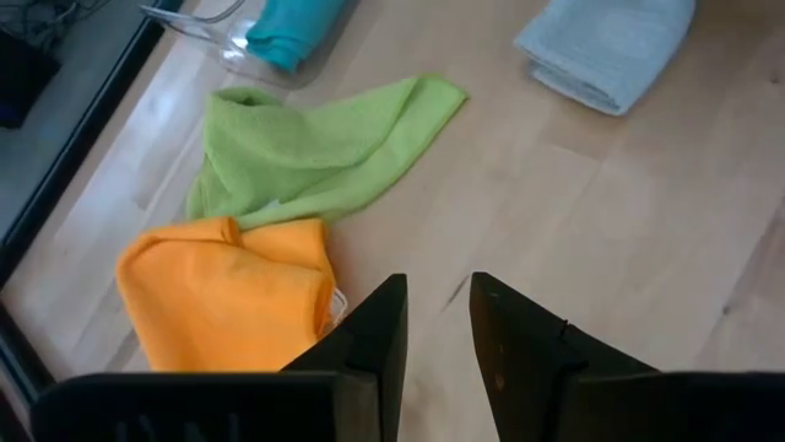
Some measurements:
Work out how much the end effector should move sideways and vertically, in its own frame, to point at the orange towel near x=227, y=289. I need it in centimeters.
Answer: 13.4 cm left and 8.7 cm down.
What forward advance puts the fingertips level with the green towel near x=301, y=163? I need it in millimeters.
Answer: About 225 mm.
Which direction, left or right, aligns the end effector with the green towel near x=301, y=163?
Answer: Left.
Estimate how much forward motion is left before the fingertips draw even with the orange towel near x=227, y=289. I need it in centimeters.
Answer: About 15.9 cm.
